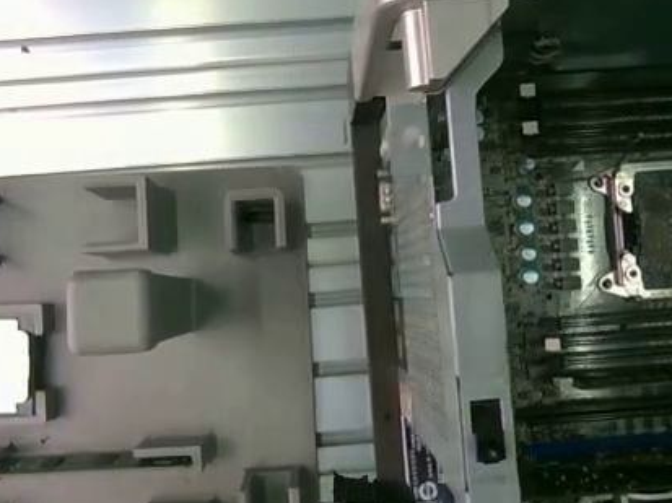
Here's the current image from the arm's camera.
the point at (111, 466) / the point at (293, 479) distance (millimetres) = 97
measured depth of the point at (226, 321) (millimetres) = 361
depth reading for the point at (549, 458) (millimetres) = 333
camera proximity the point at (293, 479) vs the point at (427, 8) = point at (427, 8)
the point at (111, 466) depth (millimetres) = 338
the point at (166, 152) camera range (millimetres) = 370
